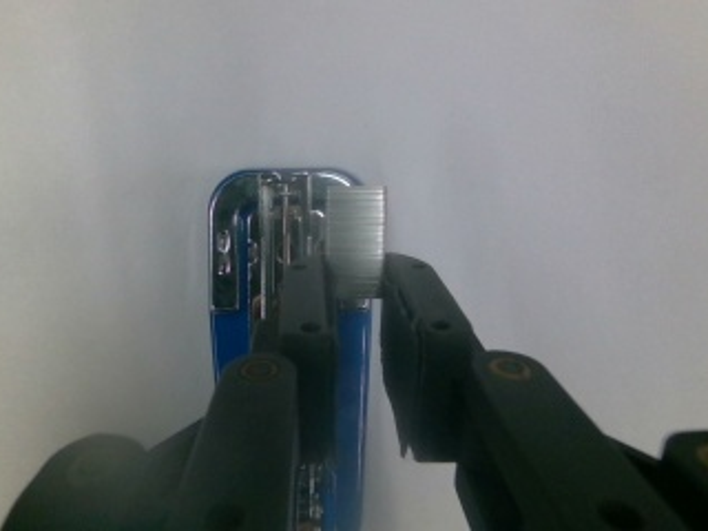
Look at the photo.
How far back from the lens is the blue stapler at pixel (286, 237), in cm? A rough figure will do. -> 16
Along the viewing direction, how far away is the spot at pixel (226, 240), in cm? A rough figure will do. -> 16
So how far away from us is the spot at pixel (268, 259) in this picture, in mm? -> 156
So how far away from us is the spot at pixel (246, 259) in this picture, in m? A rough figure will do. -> 0.16
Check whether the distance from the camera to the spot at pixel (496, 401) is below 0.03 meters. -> No
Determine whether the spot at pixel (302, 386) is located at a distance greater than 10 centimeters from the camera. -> No
